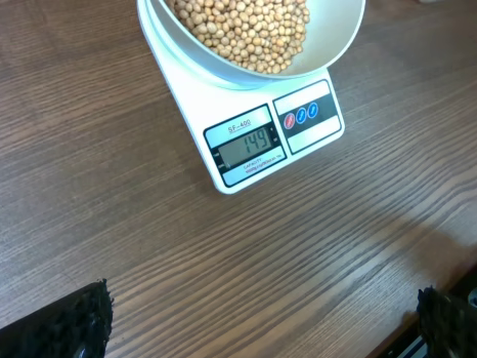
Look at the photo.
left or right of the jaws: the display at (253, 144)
Left, judging by the image.
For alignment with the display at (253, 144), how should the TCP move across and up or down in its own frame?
Go 18 mm left and 27 mm down.
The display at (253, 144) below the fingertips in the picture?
No.
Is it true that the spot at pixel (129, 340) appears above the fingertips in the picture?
No.
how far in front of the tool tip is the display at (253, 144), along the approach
217 mm or so.
